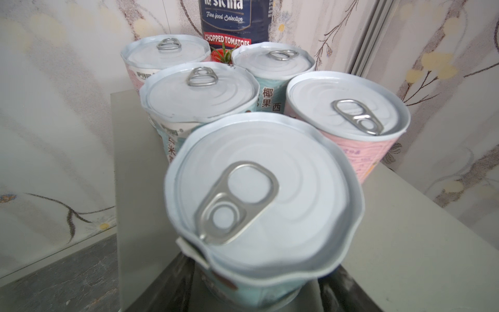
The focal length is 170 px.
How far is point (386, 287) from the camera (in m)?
0.097
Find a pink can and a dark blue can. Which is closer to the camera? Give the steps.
Pink can: at (356, 112), depth ≈ 10.7 cm
Dark blue can: at (234, 21), depth ≈ 16.2 cm
Depths: 10.7 < 16.2
Closer: pink can
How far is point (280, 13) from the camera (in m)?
0.399
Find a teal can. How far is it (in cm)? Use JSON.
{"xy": [276, 62], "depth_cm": 15.1}
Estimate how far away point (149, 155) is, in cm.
15.5
